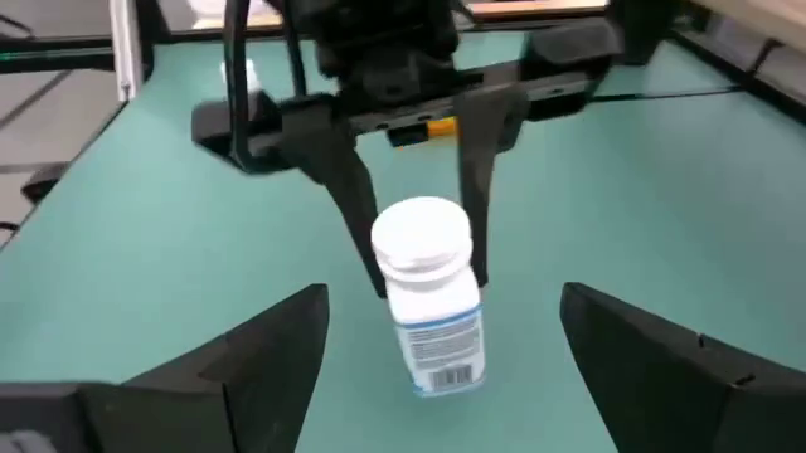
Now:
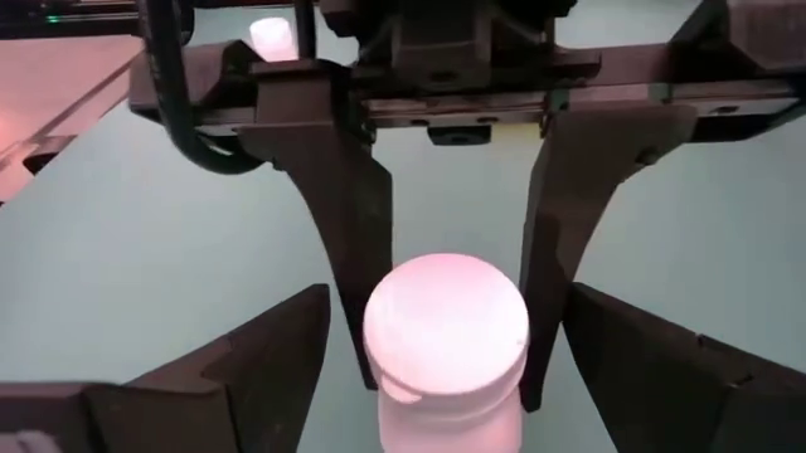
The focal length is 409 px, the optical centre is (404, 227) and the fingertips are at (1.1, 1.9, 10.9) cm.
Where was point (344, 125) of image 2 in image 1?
[340, 132]
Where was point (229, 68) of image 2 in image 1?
[261, 107]
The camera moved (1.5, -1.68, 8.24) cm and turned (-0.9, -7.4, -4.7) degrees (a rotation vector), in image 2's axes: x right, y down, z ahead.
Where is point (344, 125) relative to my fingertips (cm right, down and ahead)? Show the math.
Same point in image 1: (340, 132)
Lens distortion: small
Corrected for the turn = (340, 132) rotated by (0.9, 7.4, 4.7) degrees = (401, 123)
Disparity in x = 401 − 344 = 57 px
Pixels from centre = 401 − 404 = -3 px
Depth = (focal length × move right − pixels from centre × move ahead) / disparity = (409 × 1.5 − (-3) × 8.24) / 57 = (613.5 − (-24.72)) / 57 = 638.22 / 57 = 11.2 cm
Right of the camera = (x − centre x) × depth / focal length = (344 − 404) × 11.2 / 409 = -1.6 cm
Down from the camera = (y − centre y) × depth / focal length = (125 − 227) × 11.2 / 409 = -2.8 cm
Offset = (right, down, depth) − fingertips = (-1.6, -2.8, 11.2) − (1.1, 1.9, 10.9) = (-2.7, -4.7, 0.3) cm
Between the fingers? no
